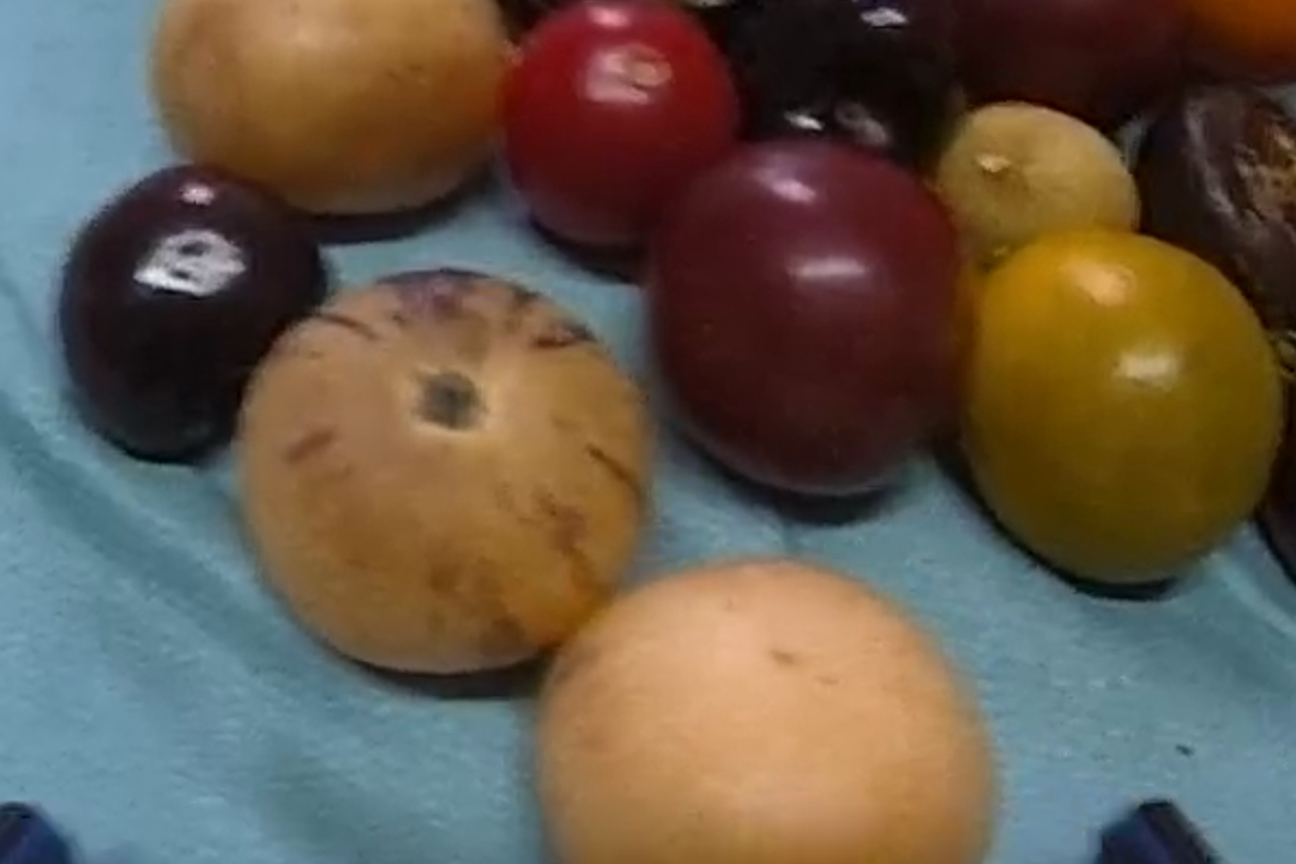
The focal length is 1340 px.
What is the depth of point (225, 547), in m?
0.146
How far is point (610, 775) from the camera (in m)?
0.114
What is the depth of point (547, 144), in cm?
15.7
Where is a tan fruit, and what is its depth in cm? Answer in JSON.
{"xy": [767, 782], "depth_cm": 11.0}
